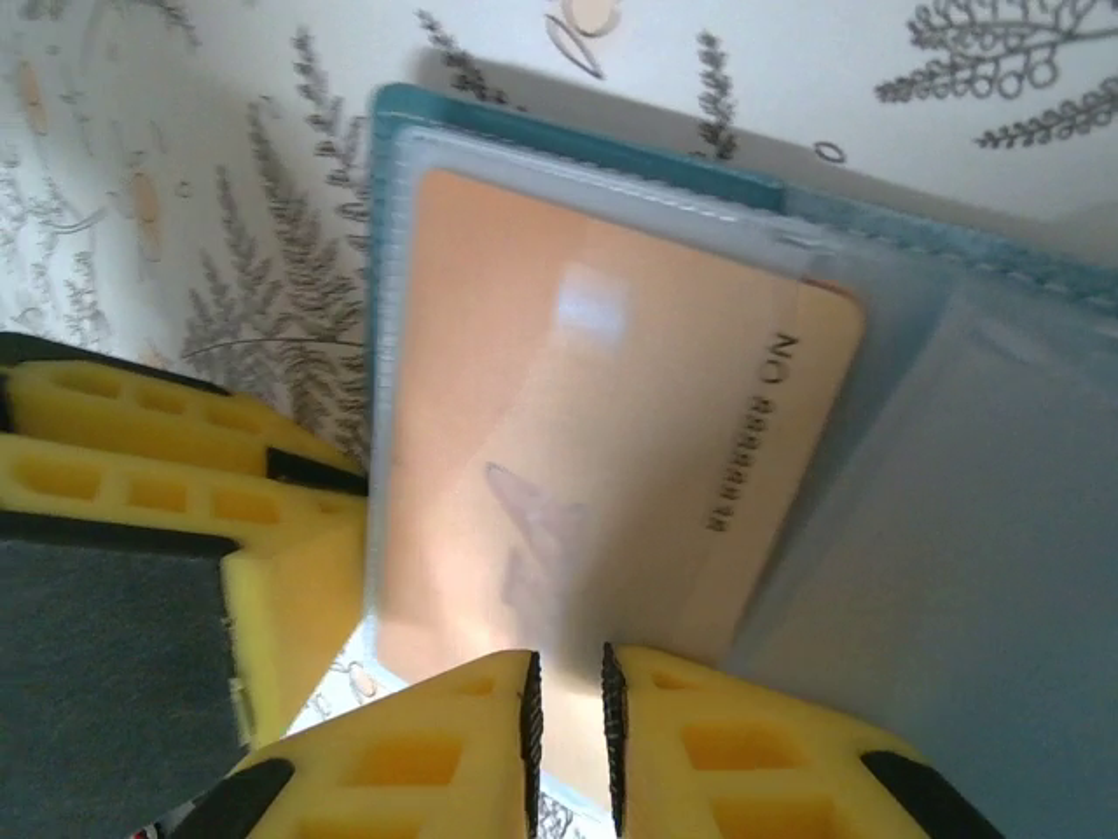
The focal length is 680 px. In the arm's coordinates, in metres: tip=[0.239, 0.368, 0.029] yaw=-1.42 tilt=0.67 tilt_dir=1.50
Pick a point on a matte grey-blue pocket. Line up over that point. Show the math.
Matte grey-blue pocket: at (980, 523)
Where the gripper would land: (584, 669)
Offset right in the image ≈ 0.042 m
Offset up in the image ≈ 0.032 m
Image right, in the arm's axes = (cos(yaw), sin(yaw)) = (cos(-1.42), sin(-1.42)) = (0.150, -0.989)
Image up, in the arm's axes = (-sin(yaw), cos(yaw)) = (0.989, 0.150)
Move = offset right · image right + offset up · image up = 0.042 · (0.150, -0.989) + 0.032 · (0.989, 0.150) = (0.038, -0.037) m
New position = tip + move = (0.239, 0.368) + (0.038, -0.037) = (0.277, 0.331) m
Distance to move = √(0.038² + (-0.037)²) = 0.053 m
Lined up before the move (within 0.02 m)? 0.053 ≥ 0.02, so no
